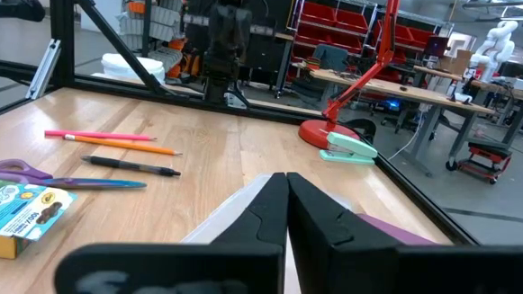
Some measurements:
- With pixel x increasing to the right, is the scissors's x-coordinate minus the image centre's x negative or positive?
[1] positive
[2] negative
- [2] negative
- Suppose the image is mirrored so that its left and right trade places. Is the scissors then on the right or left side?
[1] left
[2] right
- [2] right
